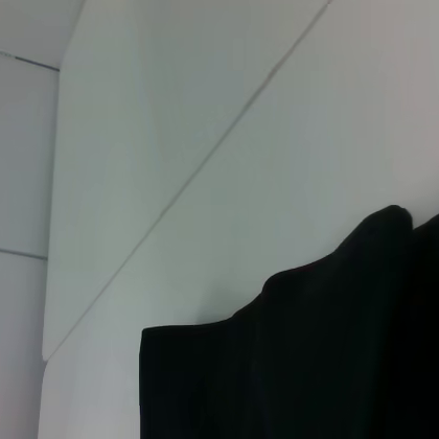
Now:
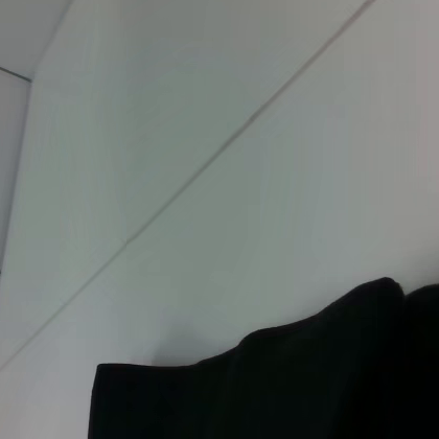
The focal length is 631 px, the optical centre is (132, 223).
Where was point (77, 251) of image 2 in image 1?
[116, 228]
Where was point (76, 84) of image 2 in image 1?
[101, 66]
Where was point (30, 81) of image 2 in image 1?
[58, 70]
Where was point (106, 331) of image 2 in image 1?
[149, 300]
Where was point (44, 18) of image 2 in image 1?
[64, 6]
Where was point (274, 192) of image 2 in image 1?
[296, 142]
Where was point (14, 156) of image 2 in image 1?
[49, 145]
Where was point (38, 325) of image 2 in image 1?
[86, 304]
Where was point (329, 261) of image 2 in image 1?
[353, 201]
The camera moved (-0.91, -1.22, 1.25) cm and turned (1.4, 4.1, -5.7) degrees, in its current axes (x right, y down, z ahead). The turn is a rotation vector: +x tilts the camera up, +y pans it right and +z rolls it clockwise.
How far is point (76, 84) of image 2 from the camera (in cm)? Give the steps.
Match in image 1: (101, 66)
Lens distortion: small
Without the rotation = (101, 66) rotated by (-1.4, -4.1, 5.7) degrees = (71, 77)
Disparity in y = 77 - 84 = -7 px, too small to triangulate
Estimated depth ~ 87.9 cm
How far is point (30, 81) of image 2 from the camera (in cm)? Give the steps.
Match in image 1: (58, 70)
Lens distortion: small
Without the rotation = (58, 70) rotated by (-1.4, -4.1, 5.7) degrees = (27, 76)
Disparity in y = 76 - 81 = -5 px, too small to triangulate
Estimated depth ~ 117.6 cm
